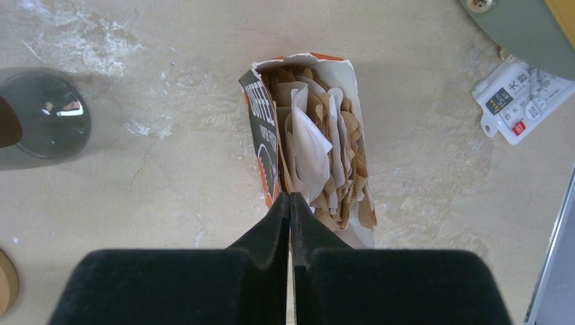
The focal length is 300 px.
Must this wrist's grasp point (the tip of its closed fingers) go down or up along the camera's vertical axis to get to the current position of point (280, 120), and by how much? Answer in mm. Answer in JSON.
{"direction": "up", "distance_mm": 41}

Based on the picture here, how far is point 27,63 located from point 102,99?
6.7 centimetres

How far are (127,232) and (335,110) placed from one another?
0.894ft

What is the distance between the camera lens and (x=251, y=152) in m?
0.304

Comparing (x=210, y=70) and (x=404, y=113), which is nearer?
(x=210, y=70)

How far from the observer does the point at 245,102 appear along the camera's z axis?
0.937 ft

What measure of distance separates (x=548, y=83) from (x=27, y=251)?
1.903 feet

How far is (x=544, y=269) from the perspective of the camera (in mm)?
385

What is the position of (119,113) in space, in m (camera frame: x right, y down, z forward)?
(-0.167, -0.052, 0.281)

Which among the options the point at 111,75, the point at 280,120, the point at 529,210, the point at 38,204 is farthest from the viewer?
the point at 529,210

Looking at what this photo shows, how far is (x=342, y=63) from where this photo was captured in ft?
0.538

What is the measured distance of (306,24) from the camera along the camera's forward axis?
10.88 inches

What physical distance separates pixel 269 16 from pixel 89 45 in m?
0.165

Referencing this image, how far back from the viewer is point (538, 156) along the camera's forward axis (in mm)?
337

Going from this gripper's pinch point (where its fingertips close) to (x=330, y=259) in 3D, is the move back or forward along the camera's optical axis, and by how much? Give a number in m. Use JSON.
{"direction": "back", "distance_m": 0.117}

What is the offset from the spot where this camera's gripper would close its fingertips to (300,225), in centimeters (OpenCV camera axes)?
(0.4, 0.4, -5.2)

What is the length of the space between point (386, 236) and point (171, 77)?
0.946 feet

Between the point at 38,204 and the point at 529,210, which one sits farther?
the point at 529,210

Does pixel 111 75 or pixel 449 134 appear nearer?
pixel 111 75

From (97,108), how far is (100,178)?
0.070m

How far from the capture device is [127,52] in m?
0.268

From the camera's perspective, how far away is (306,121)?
0.485 ft

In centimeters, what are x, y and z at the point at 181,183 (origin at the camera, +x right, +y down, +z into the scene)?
(-11.6, 1.7, 30.5)

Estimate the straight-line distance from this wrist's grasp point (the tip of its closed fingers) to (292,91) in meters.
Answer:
0.057

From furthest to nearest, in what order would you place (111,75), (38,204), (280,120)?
(38,204) > (111,75) > (280,120)

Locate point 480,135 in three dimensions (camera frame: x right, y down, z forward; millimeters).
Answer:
(207, -36, 323)

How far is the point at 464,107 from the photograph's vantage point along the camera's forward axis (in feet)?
1.026
